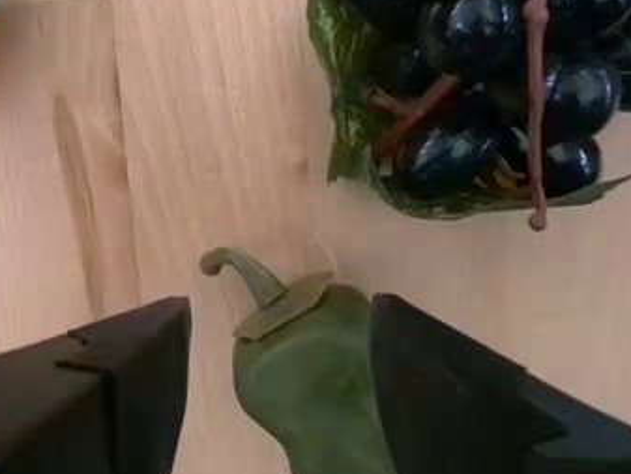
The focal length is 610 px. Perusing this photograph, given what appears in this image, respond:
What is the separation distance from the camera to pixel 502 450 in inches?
2.63

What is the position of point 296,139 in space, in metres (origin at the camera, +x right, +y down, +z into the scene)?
(-0.005, -0.024, 0.153)

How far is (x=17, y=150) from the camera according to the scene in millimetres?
150

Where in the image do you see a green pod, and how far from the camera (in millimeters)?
(302, 385), 133 millimeters

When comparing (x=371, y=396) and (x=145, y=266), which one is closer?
(x=371, y=396)

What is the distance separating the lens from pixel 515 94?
0.370 feet

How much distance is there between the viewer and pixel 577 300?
16.3 cm

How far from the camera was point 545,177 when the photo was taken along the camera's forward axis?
122 mm

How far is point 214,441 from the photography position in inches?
6.55

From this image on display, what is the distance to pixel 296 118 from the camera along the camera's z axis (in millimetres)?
152

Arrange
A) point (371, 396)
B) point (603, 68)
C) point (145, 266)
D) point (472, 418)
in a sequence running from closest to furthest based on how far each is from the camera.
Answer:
point (472, 418)
point (603, 68)
point (371, 396)
point (145, 266)

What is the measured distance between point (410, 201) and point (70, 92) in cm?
8.9

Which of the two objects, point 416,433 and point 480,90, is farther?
point 480,90

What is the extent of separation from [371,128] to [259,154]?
32 mm

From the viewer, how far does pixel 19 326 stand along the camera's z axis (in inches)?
6.23

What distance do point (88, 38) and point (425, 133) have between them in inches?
3.41

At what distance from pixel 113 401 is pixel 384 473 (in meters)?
0.088

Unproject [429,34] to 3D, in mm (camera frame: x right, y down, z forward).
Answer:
(19, -35, 109)
